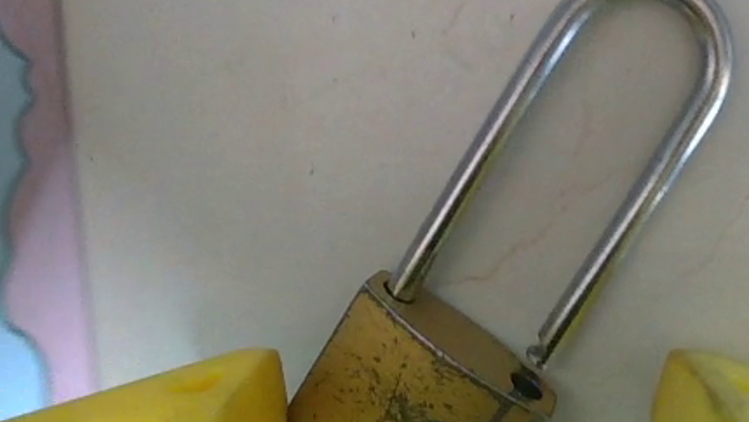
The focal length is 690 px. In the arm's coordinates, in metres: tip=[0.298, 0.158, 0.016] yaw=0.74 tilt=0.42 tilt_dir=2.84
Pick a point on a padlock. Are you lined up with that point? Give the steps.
Padlock: pixel (410, 407)
Spot straight below the gripper: (480, 386)
Error right in the picture ≈ -0.008 m
Error up in the picture ≈ 0.000 m
Picture right, in the arm's axes = (cos(yaw), sin(yaw)) = (cos(0.74), sin(0.74)) = (0.738, 0.674)
Picture up, in the arm's axes = (-sin(yaw), cos(yaw)) = (-0.674, 0.738)
Move = error right · picture right + error up · picture up = -0.008 · (0.738, 0.674) + 0.000 · (-0.674, 0.738) = (-0.006, -0.005) m
Goal = tip + move = (0.298, 0.158) + (-0.006, -0.005) = (0.292, 0.153) m
Length of the move = √((-0.006)² + (-0.005)²) = 0.008 m
Lined up (within 0.02 m)? 0.008 < 0.02, so yes
